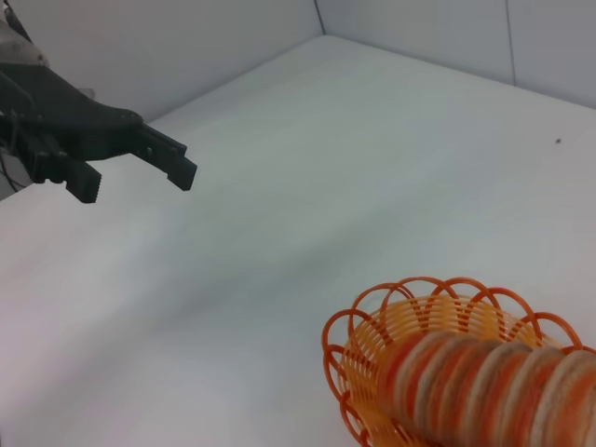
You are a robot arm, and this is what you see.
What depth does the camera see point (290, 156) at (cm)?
69.5
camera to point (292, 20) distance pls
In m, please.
0.972
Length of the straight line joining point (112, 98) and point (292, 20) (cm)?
33.1
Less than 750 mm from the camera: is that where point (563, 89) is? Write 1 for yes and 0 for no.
1
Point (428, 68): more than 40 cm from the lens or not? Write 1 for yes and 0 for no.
1
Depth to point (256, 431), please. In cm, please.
40.4
